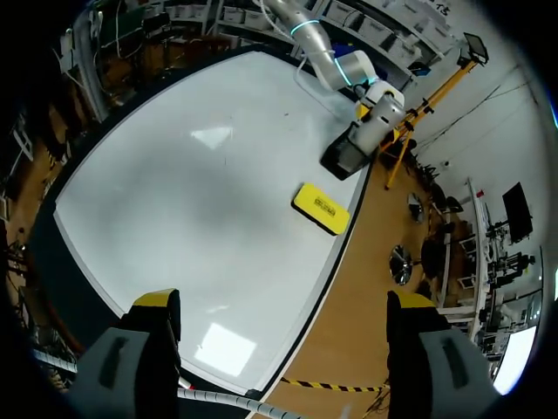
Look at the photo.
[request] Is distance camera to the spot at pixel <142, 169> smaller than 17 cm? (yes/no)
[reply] no
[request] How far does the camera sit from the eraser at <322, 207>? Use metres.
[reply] 0.328
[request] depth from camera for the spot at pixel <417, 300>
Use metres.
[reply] 0.081
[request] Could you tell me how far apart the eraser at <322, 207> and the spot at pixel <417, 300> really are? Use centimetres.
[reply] 25.6
